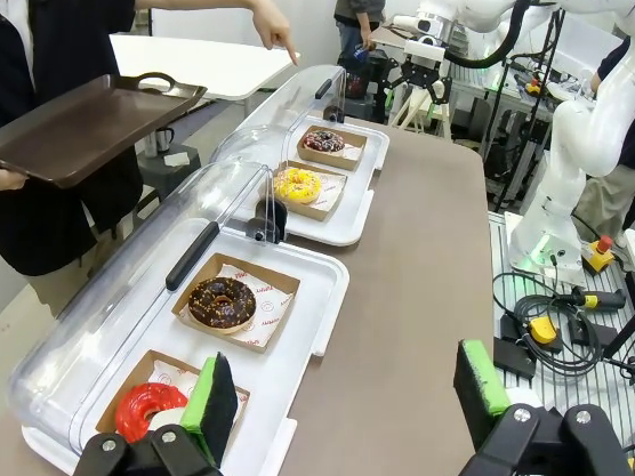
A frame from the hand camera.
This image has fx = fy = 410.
### Give a pixel on the red-glazed donut, and its distance along the optical axis in millimeters.
x=149, y=409, 413 millimetres

